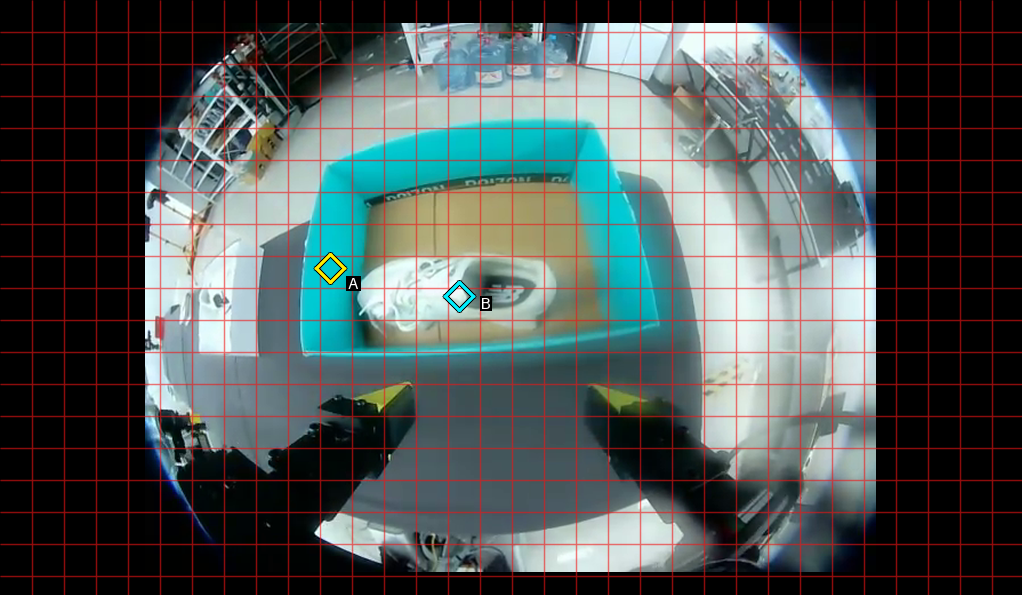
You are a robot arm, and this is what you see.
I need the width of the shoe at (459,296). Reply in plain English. Close to 2.9in.
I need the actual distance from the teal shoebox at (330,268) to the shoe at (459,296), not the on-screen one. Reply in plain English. About 8.3in, straight-line.
